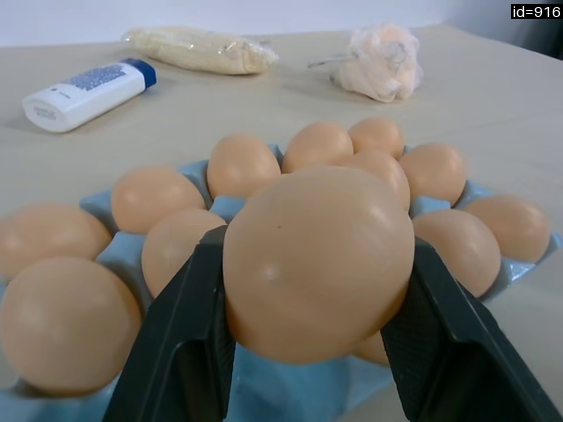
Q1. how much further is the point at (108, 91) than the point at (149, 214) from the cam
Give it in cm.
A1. 15.9 centimetres

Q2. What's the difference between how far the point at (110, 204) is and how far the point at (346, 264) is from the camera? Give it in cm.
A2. 11.6 centimetres

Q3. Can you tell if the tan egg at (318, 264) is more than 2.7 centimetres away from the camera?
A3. yes

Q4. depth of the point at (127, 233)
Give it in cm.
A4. 16.4 centimetres

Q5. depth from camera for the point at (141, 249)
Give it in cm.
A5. 15.2 centimetres

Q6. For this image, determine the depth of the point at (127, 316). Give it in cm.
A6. 12.1 centimetres

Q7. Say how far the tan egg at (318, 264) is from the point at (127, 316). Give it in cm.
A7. 8.8 centimetres

